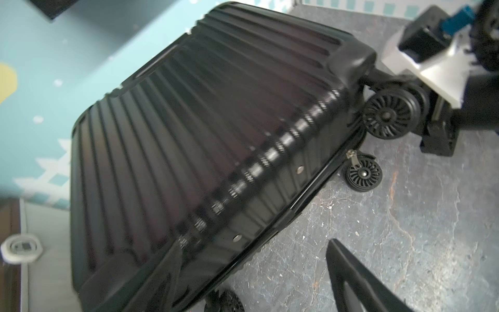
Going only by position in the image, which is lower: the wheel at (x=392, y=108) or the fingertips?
The fingertips are lower in the image.

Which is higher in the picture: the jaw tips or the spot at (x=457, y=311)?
In the picture, the jaw tips appear higher than the spot at (x=457, y=311).

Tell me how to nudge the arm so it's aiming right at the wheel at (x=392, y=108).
Correction is 14.6 centimeters to the right and 4.4 centimeters up.

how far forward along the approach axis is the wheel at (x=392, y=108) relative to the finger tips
Roughly 11.7 centimeters ahead of the tips.

